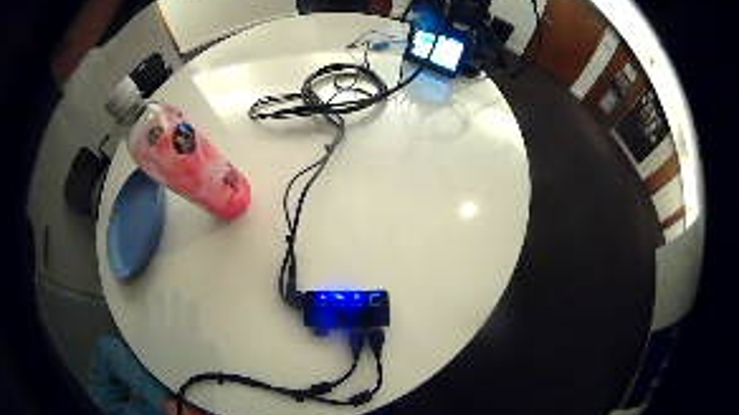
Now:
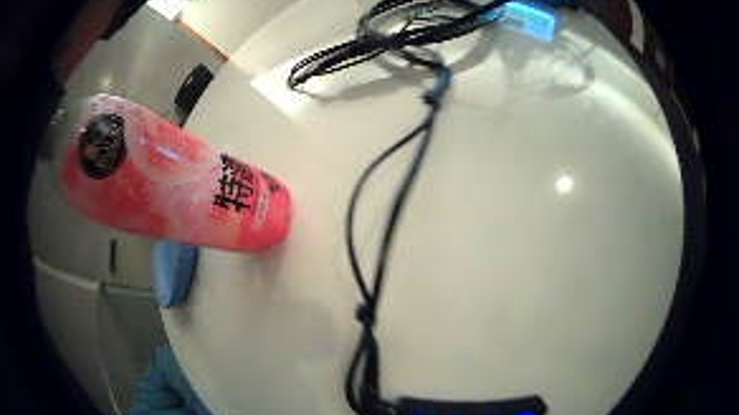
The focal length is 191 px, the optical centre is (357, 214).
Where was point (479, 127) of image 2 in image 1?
[350, 165]
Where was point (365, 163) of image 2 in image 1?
[291, 176]
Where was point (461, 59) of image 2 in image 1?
[354, 125]
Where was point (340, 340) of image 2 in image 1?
[273, 267]
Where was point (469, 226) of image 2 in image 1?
[337, 208]
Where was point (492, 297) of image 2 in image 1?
[347, 239]
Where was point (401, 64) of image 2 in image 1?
[322, 121]
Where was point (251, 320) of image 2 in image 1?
[212, 269]
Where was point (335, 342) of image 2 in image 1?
[271, 269]
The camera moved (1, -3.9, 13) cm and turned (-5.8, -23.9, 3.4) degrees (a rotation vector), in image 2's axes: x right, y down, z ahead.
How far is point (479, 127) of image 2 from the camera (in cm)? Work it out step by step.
Same point in image 1: (350, 165)
Lens distortion: too large to triangulate
Depth ≈ 10.5 cm
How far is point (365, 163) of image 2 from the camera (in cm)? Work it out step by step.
Same point in image 1: (291, 176)
Lens distortion: small
Without the rotation = (291, 176) rotated by (5.8, 23.9, -3.4) degrees = (370, 159)
Parallax in x = 370 − 365 = 5 px, too small to triangulate
Depth ≈ 13.4 cm
